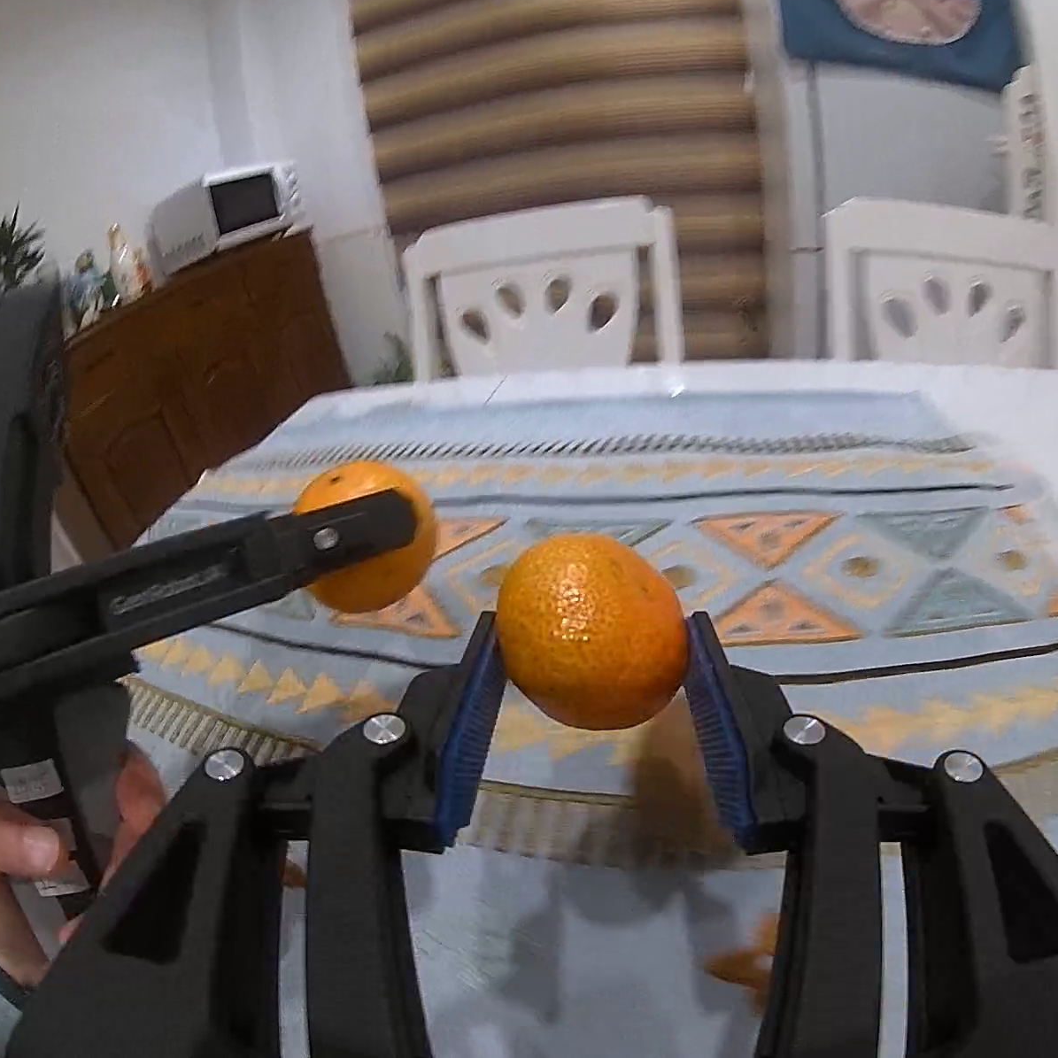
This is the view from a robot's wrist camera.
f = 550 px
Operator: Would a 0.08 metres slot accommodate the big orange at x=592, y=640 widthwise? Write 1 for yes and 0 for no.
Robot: 1
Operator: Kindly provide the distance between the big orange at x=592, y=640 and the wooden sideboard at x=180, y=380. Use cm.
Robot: My estimate is 149.5 centimetres.
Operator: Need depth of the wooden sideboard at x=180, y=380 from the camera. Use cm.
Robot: Maybe 110.0 centimetres.
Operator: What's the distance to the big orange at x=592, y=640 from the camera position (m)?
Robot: 0.099 metres or so.
